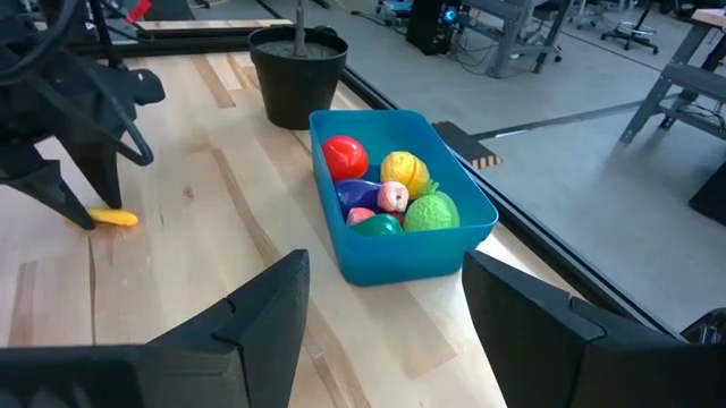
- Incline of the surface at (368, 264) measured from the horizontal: 85 deg
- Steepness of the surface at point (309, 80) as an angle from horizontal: 78 deg
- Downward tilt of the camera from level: 40 deg
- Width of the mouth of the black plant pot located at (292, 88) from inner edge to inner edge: 111 mm
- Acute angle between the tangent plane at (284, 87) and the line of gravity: 13 deg
